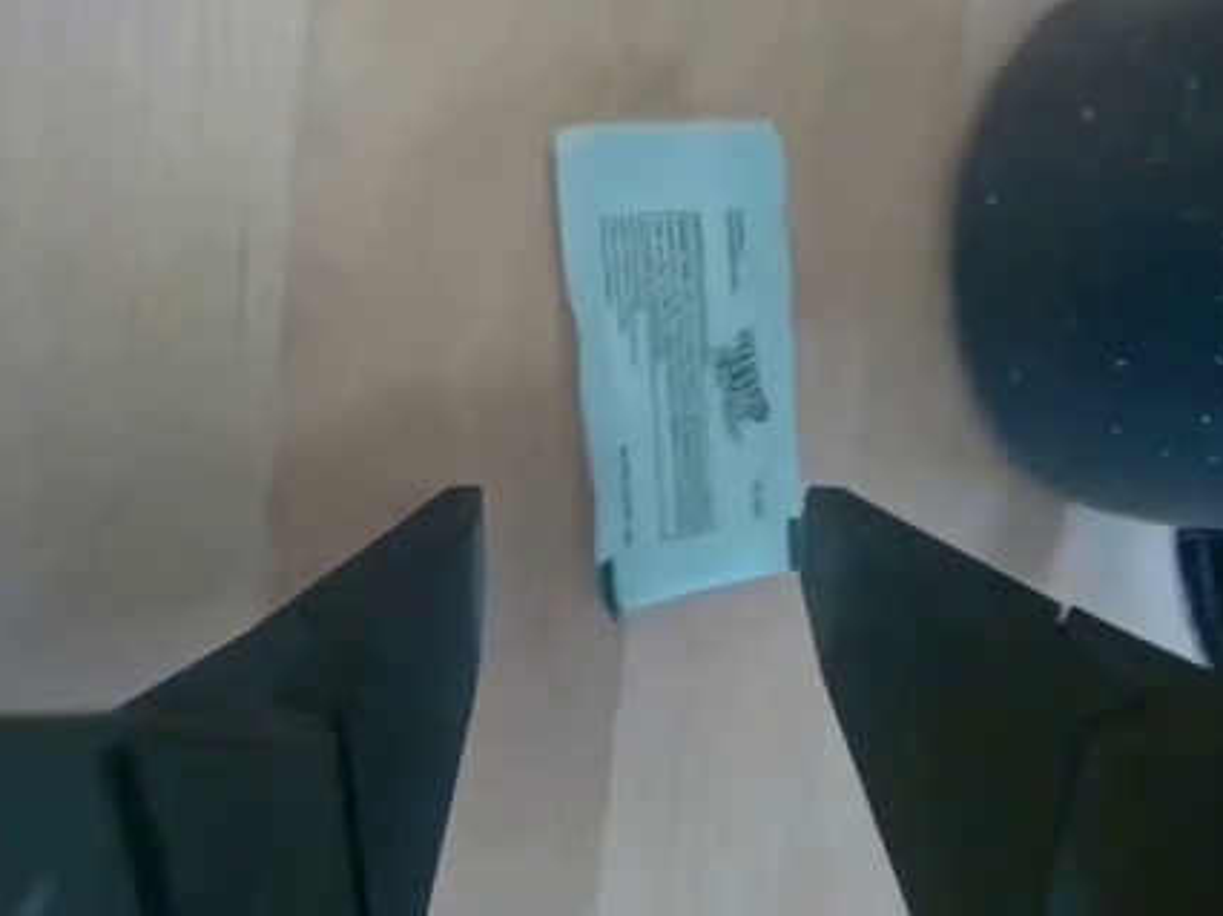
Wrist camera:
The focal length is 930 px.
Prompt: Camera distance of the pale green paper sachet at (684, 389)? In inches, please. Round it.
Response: roughly 5 in

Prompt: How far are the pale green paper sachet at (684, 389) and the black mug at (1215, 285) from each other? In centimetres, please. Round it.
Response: roughly 6 cm

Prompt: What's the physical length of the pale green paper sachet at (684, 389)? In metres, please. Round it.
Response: roughly 0.06 m

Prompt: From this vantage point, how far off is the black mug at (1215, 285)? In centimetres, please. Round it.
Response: roughly 11 cm

